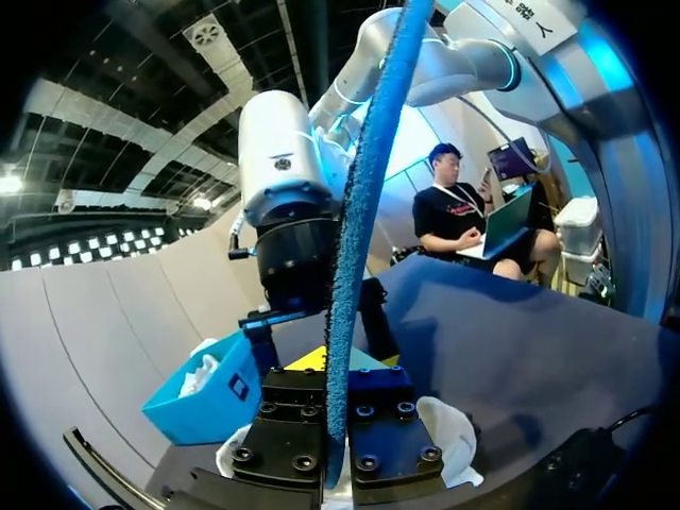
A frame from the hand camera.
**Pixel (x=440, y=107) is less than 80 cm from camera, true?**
No.

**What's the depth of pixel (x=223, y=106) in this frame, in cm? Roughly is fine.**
~403 cm.

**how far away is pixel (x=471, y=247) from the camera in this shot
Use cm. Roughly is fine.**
~102 cm.

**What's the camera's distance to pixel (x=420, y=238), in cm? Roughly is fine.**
~132 cm.

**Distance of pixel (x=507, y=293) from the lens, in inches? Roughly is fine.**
~14 in.

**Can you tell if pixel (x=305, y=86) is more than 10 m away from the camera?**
No.

